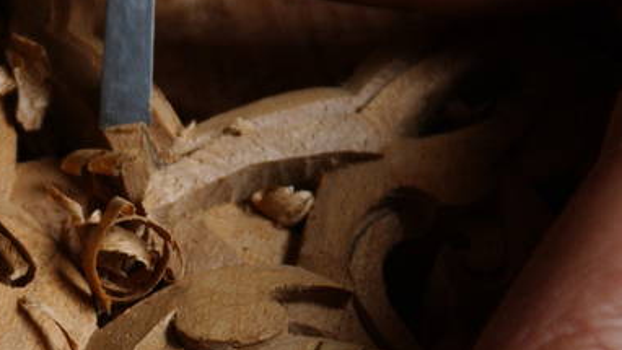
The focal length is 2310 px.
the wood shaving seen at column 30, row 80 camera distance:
12 inches
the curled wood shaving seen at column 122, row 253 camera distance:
11 inches
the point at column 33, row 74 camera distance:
12 inches
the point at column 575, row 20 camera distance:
12 inches
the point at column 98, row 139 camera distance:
12 inches
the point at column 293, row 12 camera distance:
14 inches
